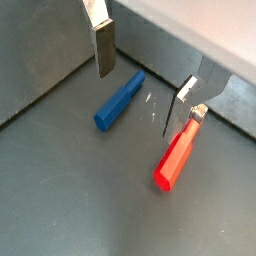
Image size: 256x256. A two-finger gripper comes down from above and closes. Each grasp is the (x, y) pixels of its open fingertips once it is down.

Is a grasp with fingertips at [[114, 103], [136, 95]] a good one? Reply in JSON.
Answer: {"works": false, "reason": "finger_hits_object"}

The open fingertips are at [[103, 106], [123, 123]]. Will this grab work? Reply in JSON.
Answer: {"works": true}

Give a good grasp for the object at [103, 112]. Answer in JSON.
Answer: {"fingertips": [[104, 103], [125, 123]]}

